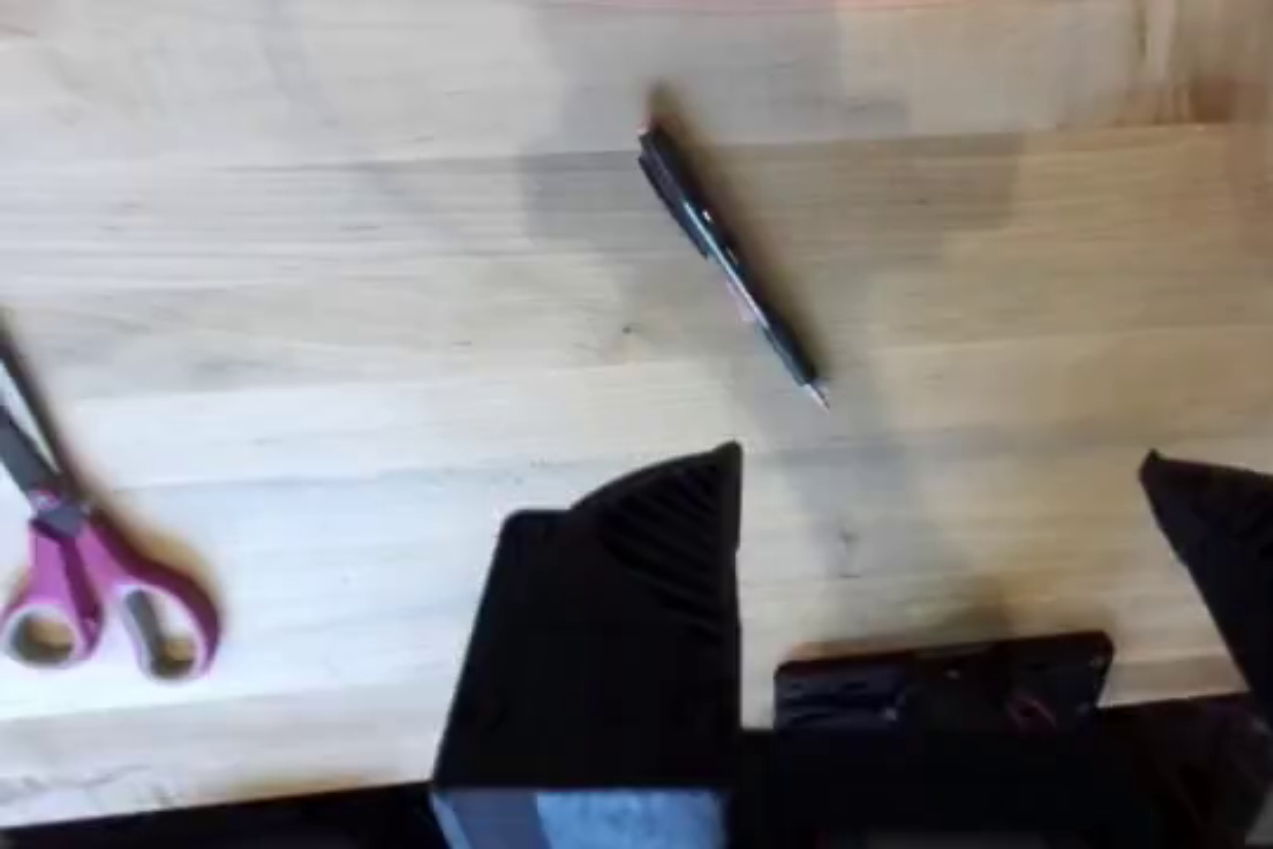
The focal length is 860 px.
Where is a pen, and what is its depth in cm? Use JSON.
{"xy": [663, 161], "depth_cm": 32.7}
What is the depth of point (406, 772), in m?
0.494
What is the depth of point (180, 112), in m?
0.305
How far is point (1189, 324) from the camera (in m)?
0.402
